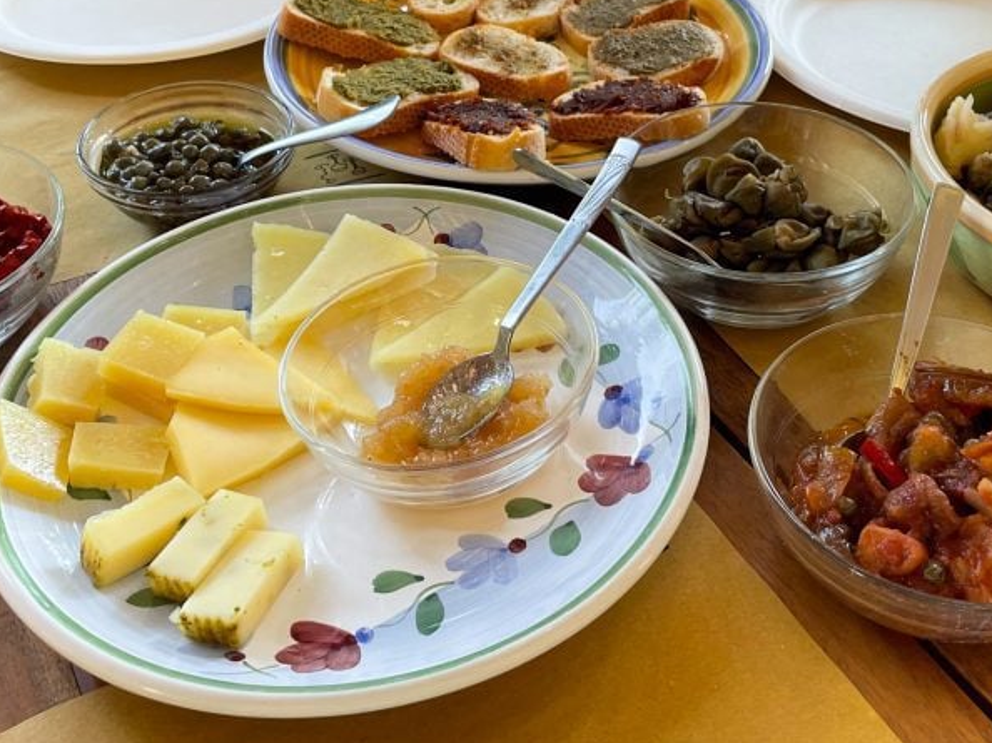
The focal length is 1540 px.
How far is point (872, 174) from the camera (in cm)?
68.0
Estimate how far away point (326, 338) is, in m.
0.61
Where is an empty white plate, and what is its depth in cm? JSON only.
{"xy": [917, 17], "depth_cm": 84.0}
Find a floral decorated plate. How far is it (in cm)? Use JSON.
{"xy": [358, 545], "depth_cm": 55.5}
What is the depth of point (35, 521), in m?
0.55
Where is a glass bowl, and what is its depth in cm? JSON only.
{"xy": [862, 384], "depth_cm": 59.6}
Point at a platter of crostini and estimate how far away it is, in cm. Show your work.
Pixel: (513, 49)
Edge pixels: (264, 62), (767, 35)
Size in pixels = √((767 - 264)² + (62 - 35)²) = 504 px
True size ≈ 26.2 cm
Distance from the camera = focal length × true size / size in pixels = 1540 × 26.2 / 504 = 80.1 cm
